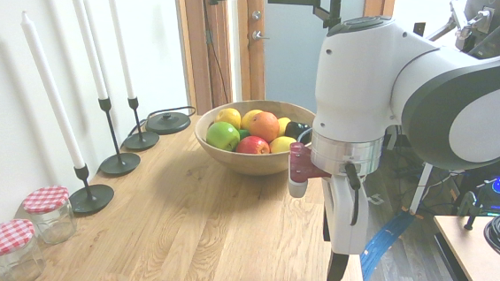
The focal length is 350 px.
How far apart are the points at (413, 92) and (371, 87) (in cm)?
4.4
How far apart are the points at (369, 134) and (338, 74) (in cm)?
8.1
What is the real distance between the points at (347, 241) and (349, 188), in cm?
6.1
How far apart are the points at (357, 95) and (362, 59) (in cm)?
3.9
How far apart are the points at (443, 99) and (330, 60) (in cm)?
12.2
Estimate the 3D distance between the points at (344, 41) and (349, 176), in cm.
15.0
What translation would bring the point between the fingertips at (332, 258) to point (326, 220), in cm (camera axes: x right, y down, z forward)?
-0.3, -5.5, 1.8
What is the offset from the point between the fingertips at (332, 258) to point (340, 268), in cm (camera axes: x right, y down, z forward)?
-0.8, -0.6, -6.2
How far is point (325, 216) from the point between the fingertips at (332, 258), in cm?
6.4
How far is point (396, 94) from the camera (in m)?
0.39
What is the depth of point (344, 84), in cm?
38.1
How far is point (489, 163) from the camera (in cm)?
31.7
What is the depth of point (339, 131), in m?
0.41
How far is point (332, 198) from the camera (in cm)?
45.1
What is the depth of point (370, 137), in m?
0.41
